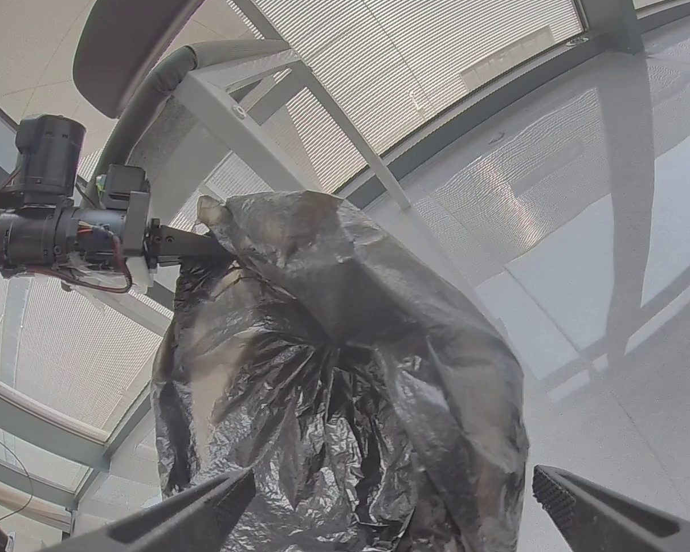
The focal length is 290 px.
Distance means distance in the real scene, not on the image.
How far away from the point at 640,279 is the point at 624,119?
409mm

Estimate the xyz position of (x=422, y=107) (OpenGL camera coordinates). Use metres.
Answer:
(0.200, 0.477, -0.763)

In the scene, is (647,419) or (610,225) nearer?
(647,419)

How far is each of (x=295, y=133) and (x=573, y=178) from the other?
0.641m

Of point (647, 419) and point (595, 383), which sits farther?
point (595, 383)

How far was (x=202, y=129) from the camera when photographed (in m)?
0.234

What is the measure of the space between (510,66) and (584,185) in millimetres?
558

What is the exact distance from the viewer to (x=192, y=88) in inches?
8.36

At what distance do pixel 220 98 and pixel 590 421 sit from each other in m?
0.467

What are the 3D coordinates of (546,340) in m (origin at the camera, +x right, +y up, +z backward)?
(0.250, -0.074, -0.308)

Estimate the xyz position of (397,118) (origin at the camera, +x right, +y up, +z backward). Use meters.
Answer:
(0.135, 0.440, -0.776)

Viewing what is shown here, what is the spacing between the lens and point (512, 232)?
0.446 metres

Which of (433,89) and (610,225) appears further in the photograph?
(433,89)

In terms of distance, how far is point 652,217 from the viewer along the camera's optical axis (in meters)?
0.282

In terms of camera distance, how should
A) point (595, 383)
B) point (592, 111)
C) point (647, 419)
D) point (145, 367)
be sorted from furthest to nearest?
point (145, 367), point (592, 111), point (595, 383), point (647, 419)

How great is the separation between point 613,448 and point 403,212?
610 mm

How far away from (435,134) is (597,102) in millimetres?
408

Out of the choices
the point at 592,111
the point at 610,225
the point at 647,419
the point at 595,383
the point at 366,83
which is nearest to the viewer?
the point at 647,419

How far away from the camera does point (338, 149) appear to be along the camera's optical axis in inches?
30.99

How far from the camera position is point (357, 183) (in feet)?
2.585

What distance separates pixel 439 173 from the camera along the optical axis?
0.699 m

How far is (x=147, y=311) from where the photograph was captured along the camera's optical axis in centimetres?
41.8

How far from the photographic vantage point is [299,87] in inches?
20.30
